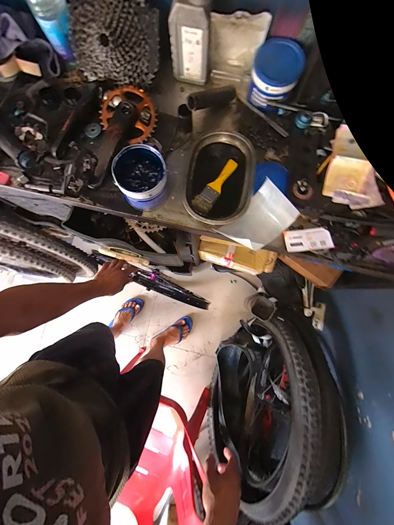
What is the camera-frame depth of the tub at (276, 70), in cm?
48.8
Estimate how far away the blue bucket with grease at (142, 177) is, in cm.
46.0
